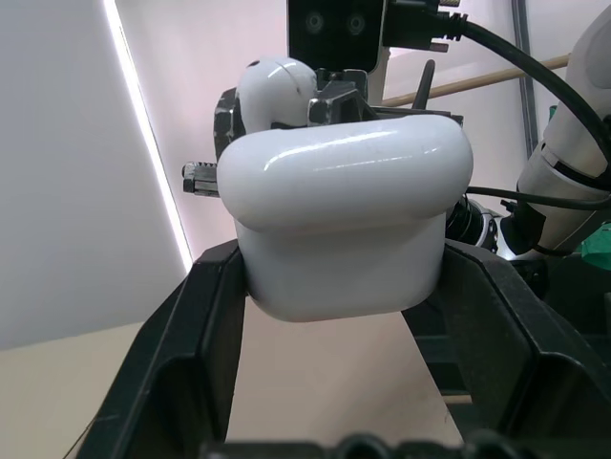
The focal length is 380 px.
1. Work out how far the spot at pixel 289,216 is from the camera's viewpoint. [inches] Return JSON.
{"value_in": 2.8}
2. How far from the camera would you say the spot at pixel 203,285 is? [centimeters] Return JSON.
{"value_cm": 7.3}
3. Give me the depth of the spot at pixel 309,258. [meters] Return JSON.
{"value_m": 0.085}
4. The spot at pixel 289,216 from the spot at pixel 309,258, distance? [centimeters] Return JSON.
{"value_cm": 1.7}
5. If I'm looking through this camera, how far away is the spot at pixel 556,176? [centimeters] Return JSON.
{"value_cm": 25.7}
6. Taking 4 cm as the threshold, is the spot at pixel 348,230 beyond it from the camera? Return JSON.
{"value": true}
